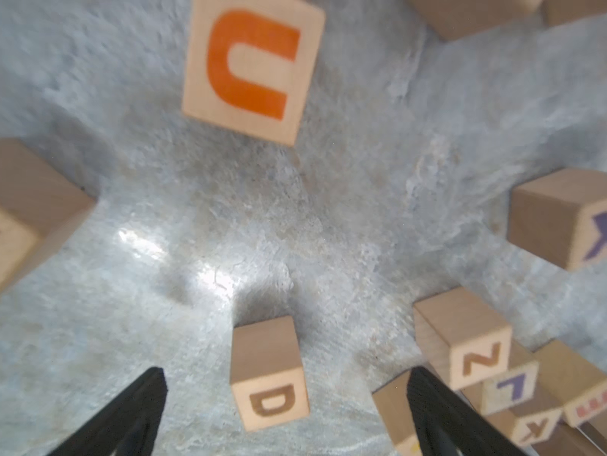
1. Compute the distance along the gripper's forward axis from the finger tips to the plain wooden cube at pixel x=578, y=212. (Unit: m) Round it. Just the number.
0.03
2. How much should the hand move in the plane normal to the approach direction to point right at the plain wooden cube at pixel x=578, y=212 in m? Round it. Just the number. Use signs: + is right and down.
(+0.11, -0.05)
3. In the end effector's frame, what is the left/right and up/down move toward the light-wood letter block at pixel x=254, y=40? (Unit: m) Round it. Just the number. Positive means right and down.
(-0.01, -0.10)
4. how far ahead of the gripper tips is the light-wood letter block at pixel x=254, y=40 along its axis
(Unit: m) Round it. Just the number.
0.01
